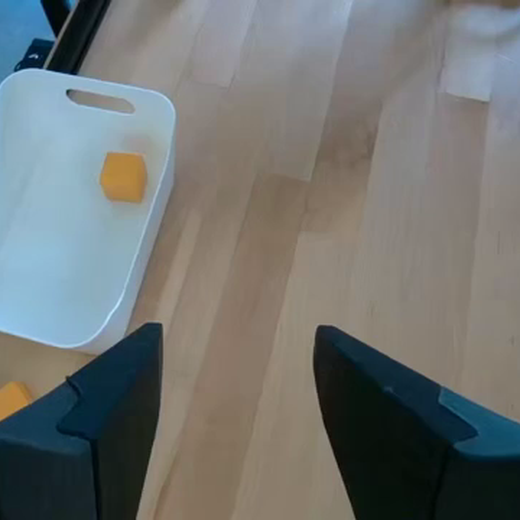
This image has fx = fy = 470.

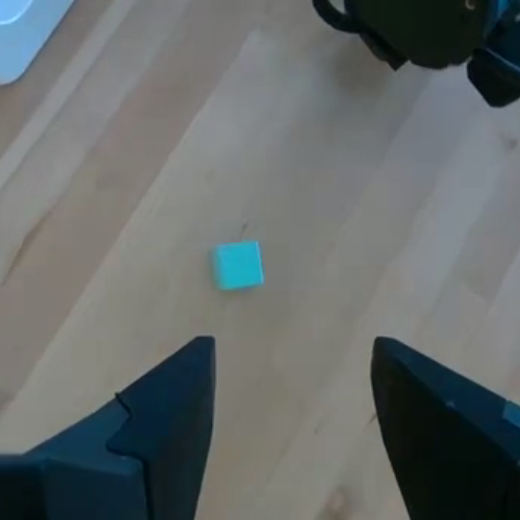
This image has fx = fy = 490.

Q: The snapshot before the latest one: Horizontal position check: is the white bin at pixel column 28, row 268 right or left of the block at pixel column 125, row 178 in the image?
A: left
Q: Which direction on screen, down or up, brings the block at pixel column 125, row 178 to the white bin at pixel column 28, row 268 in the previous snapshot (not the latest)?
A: down
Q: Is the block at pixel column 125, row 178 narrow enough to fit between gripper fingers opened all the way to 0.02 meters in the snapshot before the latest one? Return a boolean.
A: false
